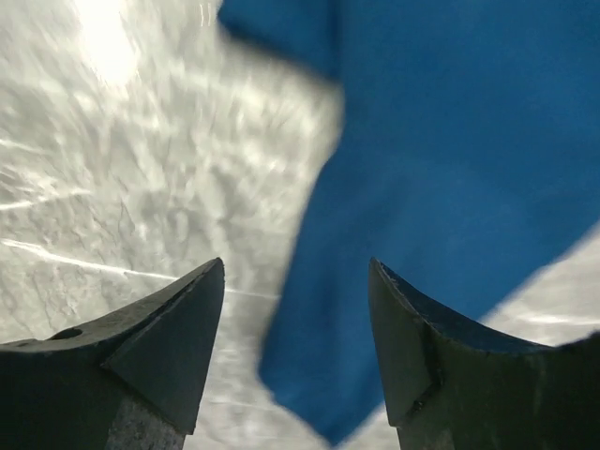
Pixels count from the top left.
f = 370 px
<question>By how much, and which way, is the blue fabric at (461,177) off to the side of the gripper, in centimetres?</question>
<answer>9.1 centimetres to the right</answer>
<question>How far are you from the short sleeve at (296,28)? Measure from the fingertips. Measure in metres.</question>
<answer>roughly 0.110 metres</answer>
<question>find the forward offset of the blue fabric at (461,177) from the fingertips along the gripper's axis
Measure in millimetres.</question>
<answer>roughly 71 millimetres</answer>
